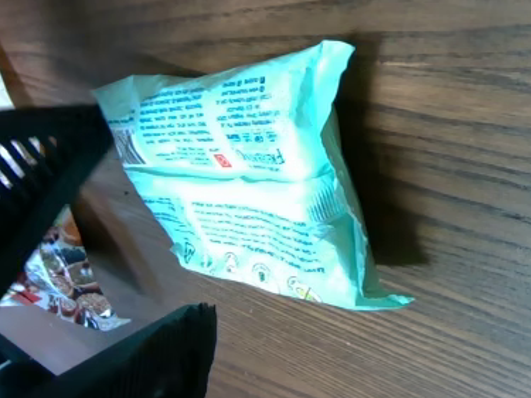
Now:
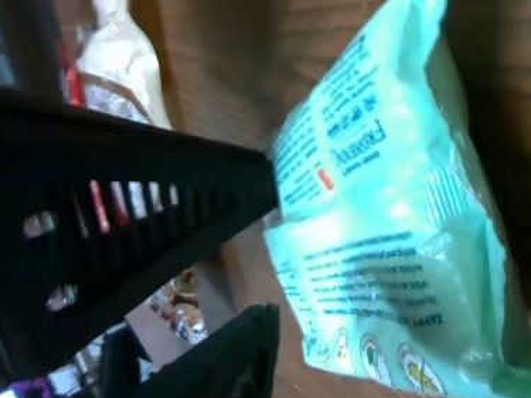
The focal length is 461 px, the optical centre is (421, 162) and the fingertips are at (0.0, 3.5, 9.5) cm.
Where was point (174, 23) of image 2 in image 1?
[4, 21]
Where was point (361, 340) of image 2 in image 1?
[253, 266]
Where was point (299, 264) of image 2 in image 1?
[184, 205]
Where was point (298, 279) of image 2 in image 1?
[180, 213]
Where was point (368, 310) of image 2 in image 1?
[261, 249]
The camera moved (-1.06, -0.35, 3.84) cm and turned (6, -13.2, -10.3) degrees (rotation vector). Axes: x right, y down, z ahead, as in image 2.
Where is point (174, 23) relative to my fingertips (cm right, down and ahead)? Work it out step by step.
Same point in image 1: (4, 21)
Lens distortion: small, but the point shifts too little to triangulate reliably
Estimated depth ≈ 21.4 cm
Right of the camera = (x - centre x) · depth / focal length = (174 - 421) · 21.4 / 461 = -11.5 cm
Down from the camera = (y - centre y) · depth / focal length = (23 - 162) · 21.4 / 461 = -6.5 cm
From the fingertips = (right, down, depth) - fingertips = (-11.5, -6.5, 21.4) - (0.0, 3.5, 9.5) = (-11.5, -10.0, 11.9) cm
Between the fingers? no
